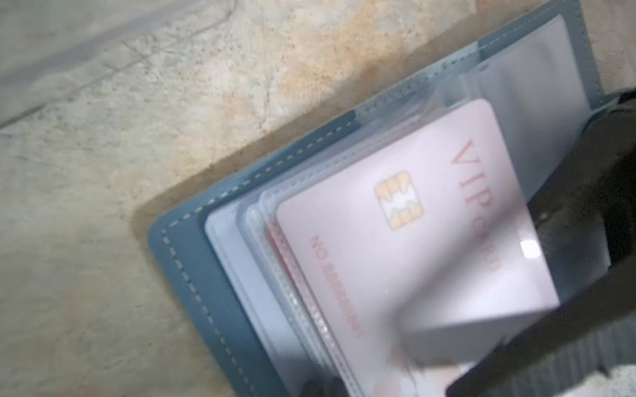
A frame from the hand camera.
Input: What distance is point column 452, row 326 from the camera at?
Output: approximately 91 mm
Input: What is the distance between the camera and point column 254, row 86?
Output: approximately 93 mm
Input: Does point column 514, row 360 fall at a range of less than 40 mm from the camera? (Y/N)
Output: N
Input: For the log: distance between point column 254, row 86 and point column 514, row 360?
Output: approximately 81 mm
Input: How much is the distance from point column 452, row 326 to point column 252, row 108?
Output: approximately 70 mm
